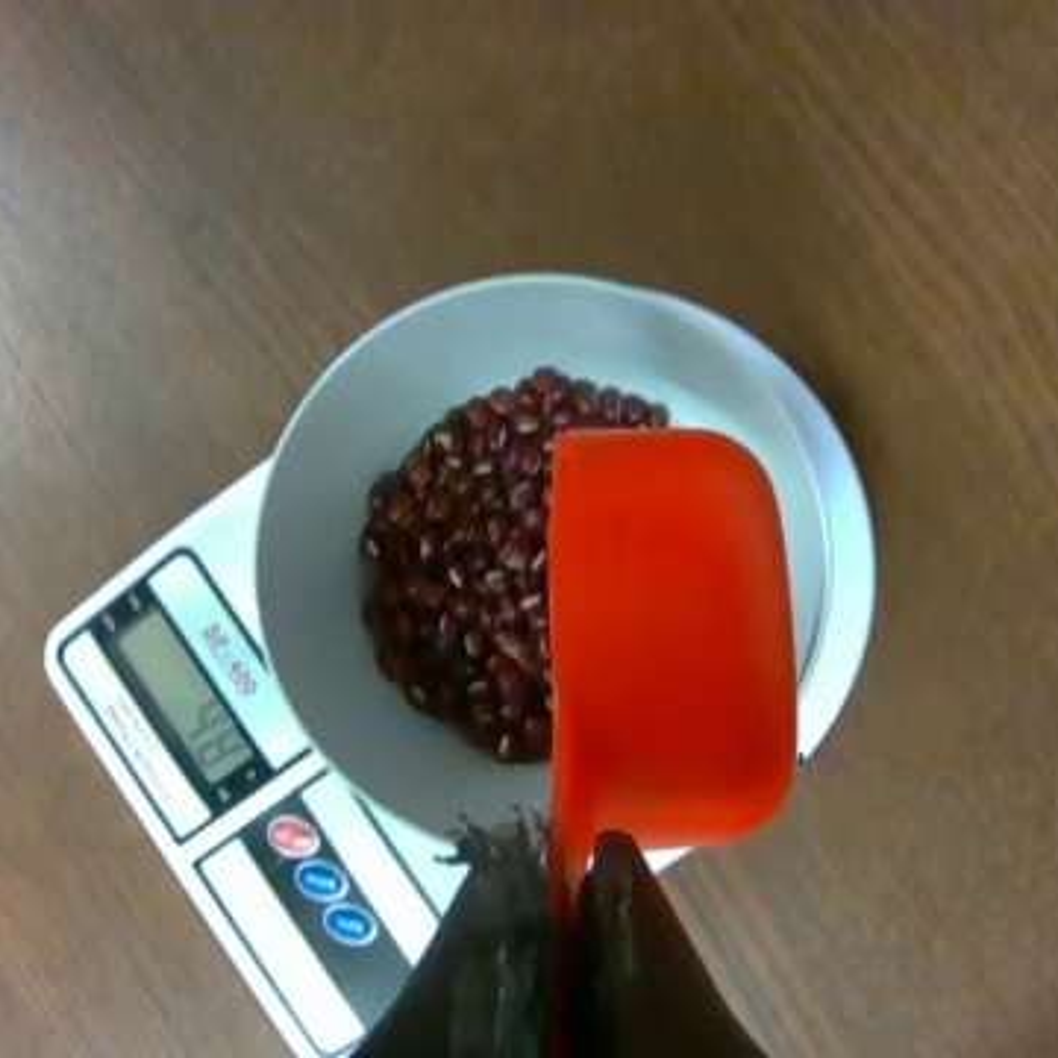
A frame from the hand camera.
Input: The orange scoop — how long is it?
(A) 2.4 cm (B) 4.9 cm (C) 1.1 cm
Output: B
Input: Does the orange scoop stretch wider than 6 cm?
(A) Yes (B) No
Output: B
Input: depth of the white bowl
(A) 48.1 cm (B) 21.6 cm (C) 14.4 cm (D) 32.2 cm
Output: B
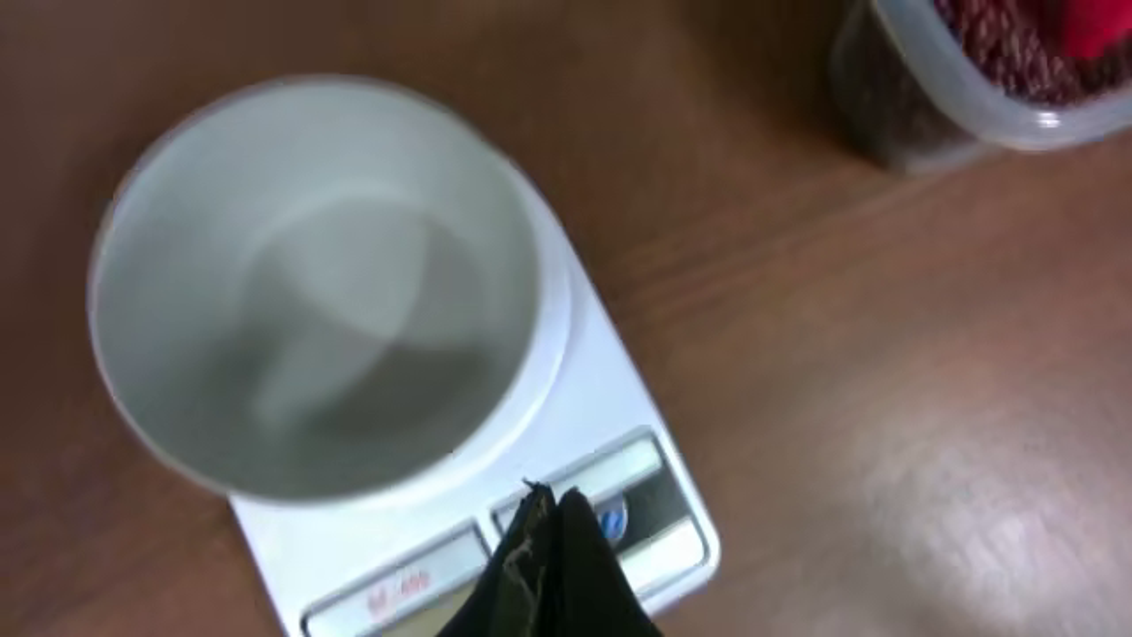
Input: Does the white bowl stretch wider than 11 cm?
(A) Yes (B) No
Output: A
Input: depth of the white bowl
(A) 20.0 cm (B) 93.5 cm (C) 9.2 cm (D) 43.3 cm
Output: A
